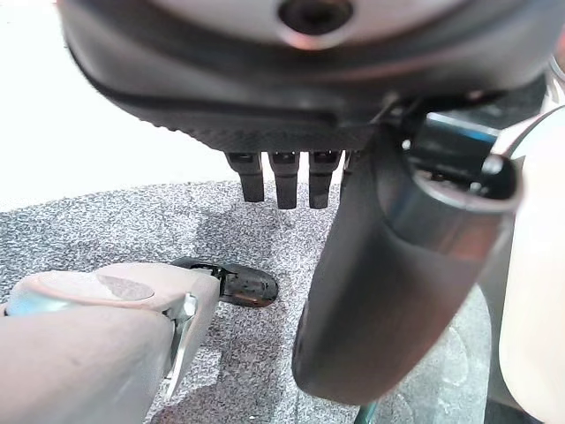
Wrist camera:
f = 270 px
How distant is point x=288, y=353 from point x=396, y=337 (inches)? About 18.2 inches.
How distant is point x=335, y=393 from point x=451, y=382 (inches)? About 23.9 inches.
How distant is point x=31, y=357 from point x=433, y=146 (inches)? About 5.5 inches.
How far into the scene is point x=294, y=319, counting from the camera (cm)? About 48.5 centimetres.
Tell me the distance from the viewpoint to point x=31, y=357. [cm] About 9.1 centimetres.
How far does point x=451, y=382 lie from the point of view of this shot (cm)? About 54.0 centimetres.
